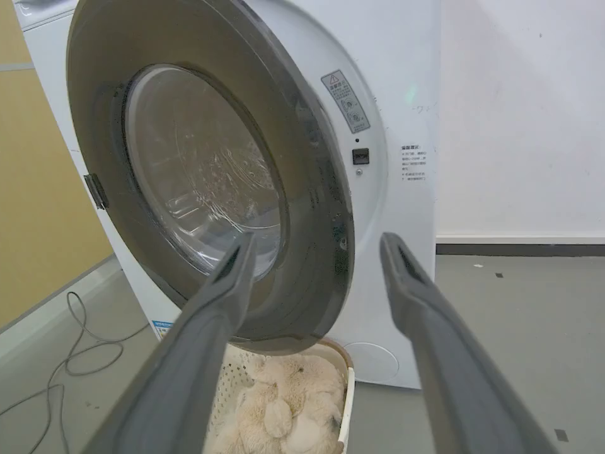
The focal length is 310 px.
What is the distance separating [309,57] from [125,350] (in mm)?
876

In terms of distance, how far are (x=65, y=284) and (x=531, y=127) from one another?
1494 millimetres

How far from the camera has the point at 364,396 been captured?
611 mm

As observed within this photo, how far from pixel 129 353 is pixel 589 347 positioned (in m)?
1.102

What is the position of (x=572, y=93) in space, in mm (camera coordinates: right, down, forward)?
(643, -318, 692)

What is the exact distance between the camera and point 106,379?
766 mm

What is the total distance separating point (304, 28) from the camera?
360 mm

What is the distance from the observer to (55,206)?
102.8 cm

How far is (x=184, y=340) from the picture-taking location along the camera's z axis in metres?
0.069

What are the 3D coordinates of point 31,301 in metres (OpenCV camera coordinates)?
(-0.850, 0.235, 0.969)

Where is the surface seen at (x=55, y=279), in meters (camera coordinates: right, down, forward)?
(-0.821, 0.176, 1.033)

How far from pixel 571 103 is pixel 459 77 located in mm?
273

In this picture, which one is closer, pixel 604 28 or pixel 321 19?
pixel 321 19

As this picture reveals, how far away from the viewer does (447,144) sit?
0.820 m

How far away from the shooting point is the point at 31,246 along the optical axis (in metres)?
0.966

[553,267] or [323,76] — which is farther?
[553,267]

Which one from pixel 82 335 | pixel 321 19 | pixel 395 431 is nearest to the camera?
pixel 321 19

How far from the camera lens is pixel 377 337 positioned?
53.9cm

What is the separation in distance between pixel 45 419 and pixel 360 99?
938 mm

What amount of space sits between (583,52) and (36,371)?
158.6 cm

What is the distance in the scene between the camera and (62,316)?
105.0 centimetres

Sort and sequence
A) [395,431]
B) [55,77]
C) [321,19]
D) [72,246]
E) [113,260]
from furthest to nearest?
[113,260]
[72,246]
[395,431]
[55,77]
[321,19]
